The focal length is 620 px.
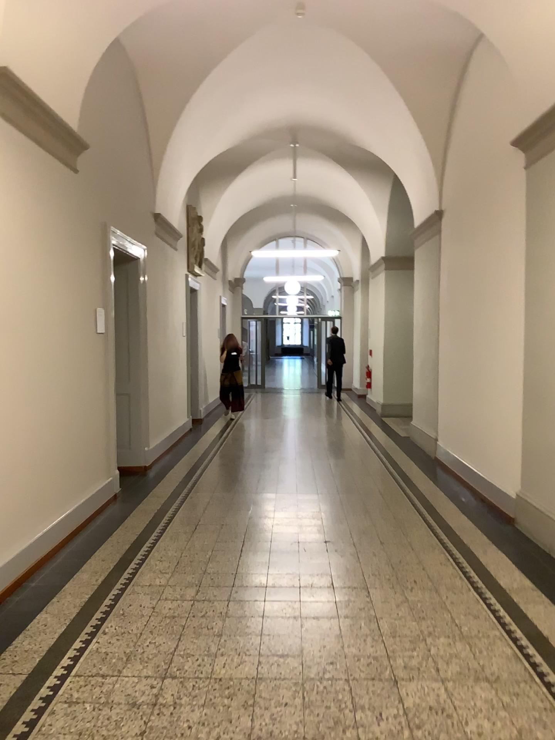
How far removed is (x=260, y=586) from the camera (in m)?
3.66

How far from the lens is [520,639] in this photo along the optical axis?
119 inches

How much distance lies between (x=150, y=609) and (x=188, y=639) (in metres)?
0.40

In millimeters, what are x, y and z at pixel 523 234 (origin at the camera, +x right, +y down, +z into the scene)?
(1834, -1003, 4637)

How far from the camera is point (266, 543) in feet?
14.5

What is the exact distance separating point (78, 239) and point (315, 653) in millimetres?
3539

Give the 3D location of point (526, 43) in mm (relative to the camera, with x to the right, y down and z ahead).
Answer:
(1829, -2399, 4570)

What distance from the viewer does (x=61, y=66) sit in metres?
4.43

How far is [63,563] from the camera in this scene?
3965mm

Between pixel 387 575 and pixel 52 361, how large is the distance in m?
2.65

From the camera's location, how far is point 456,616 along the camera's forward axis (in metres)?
3.28

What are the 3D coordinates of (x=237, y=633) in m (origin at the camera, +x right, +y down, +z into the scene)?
(-0.21, 1.32, 3.09)

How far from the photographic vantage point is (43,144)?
4086mm

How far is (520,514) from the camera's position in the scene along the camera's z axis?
4.77 m

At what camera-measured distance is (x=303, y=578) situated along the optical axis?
3789 mm

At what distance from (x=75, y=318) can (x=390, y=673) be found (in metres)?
3.40
